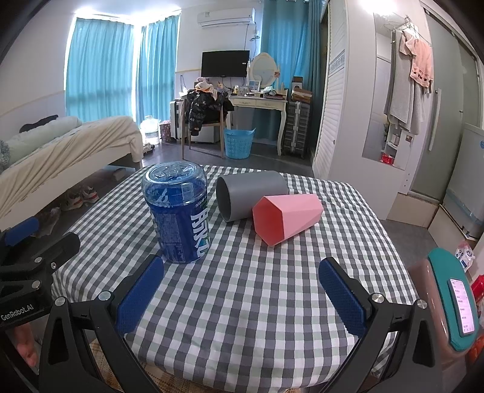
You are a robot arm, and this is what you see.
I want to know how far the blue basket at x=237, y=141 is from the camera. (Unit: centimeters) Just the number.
196.6
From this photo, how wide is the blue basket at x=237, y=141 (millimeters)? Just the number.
298
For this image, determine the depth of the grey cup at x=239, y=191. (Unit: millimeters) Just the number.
260
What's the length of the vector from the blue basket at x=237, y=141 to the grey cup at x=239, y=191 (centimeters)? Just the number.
183.0
